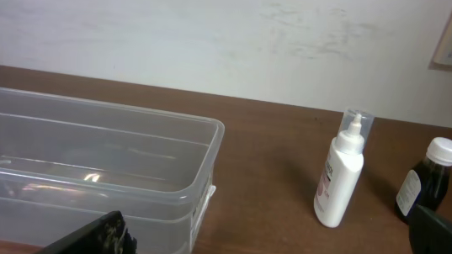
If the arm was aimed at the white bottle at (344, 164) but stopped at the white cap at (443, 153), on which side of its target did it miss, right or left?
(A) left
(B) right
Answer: B
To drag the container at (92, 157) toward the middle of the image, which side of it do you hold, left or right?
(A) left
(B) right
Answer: B
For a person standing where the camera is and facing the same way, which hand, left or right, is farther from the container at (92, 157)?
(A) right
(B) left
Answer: A
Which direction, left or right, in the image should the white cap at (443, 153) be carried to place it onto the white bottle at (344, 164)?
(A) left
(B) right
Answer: A
